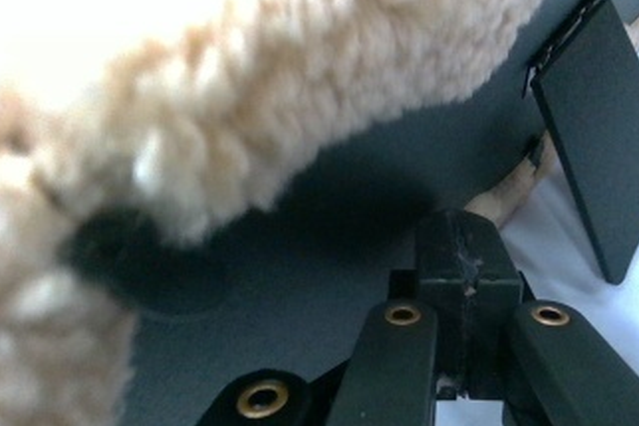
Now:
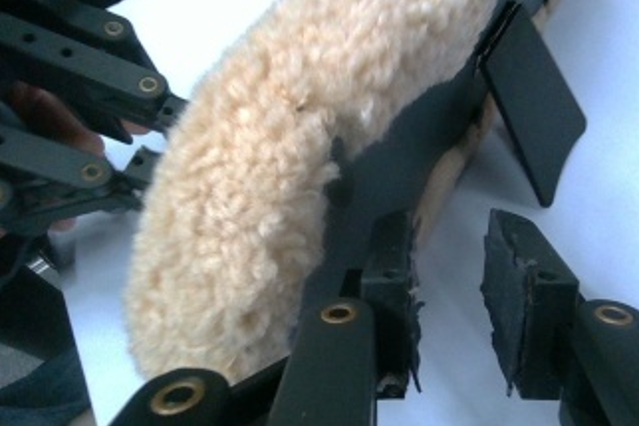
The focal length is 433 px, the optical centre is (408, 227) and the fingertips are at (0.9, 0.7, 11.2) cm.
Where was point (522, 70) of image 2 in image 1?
[598, 94]
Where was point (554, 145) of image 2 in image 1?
[635, 203]
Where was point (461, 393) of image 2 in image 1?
out of view
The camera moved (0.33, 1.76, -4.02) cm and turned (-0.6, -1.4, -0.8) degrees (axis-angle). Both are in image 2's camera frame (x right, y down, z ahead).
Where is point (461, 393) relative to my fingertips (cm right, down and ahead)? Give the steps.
In image 1: out of view, so can't triangulate
Estimated depth ≈ 15.3 cm
Right of the camera = (x - centre x) × depth / focal length = (461 - 408) × 15.3 / 433 = 1.9 cm
Down from the camera = (y - centre y) × depth / focal length = (393 - 227) × 15.3 / 433 = 5.9 cm
Offset = (right, down, depth) - fingertips = (1.9, 5.9, 15.3) - (0.9, 0.7, 11.2) = (1.0, 5.2, 4.1) cm
Between the fingers? no
